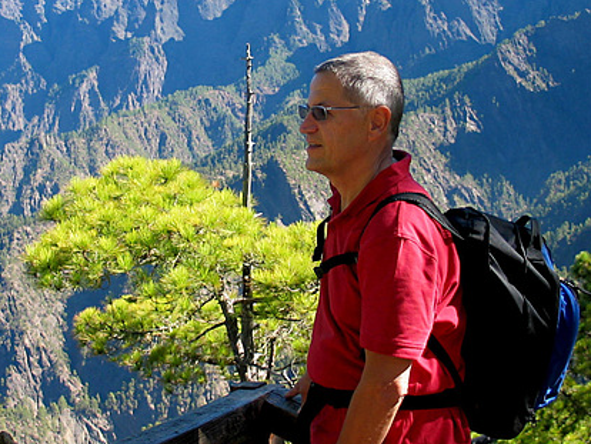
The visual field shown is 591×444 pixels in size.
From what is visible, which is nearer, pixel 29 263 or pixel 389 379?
pixel 389 379

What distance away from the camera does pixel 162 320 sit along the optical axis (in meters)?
6.56

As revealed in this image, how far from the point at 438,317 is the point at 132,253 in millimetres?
4443

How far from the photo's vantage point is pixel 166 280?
5438mm

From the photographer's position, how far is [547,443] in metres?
7.07

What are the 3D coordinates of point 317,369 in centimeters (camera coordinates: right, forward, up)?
(6, 165, -38)

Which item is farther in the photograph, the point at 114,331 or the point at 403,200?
the point at 114,331

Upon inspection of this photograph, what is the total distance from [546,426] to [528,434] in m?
0.36

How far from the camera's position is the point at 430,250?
54.7 inches

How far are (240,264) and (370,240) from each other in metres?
4.34

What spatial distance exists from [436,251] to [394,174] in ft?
0.86

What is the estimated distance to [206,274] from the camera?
541 centimetres

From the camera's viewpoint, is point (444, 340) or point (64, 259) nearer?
point (444, 340)

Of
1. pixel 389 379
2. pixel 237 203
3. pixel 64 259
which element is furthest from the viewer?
pixel 237 203

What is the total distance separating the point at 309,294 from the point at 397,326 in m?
4.63

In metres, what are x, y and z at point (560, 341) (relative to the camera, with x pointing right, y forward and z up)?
(0.62, 1.53, -0.28)

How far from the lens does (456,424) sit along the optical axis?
158cm

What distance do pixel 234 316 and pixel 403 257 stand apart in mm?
5850

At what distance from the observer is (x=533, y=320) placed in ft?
4.85

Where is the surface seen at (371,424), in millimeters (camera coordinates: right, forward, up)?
(168, 1427, -450)

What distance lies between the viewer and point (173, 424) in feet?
7.06

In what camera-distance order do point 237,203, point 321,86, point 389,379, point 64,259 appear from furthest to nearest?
1. point 237,203
2. point 64,259
3. point 321,86
4. point 389,379

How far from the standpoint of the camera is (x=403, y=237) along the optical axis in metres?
1.35
